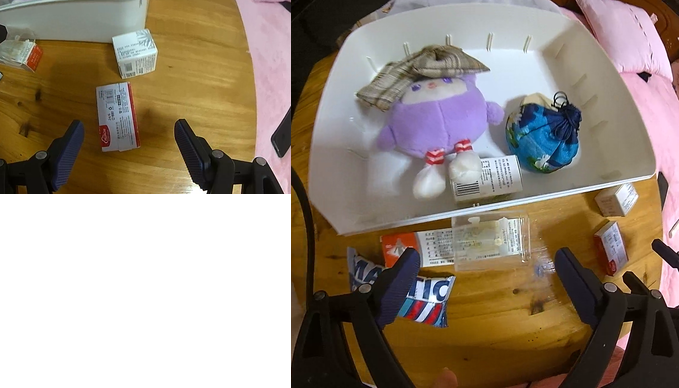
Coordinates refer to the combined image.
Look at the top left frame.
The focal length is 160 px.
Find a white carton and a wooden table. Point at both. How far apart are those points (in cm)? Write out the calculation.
White carton: pixel (134, 53), depth ≈ 14.9 cm
Wooden table: pixel (192, 52), depth ≈ 18.4 cm
Gap across the image ≈ 7.3 cm
Depth gap = 18.4 − 14.9 = 3.5 cm
Total distance = √(gap across the image² + depth gap²) = √(7.3² + 3.5²) = 8.1 cm
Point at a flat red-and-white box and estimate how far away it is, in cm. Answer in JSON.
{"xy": [117, 117], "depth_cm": 15.0}
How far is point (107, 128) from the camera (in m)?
0.147
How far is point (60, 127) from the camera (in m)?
0.162
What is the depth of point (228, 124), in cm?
14.6
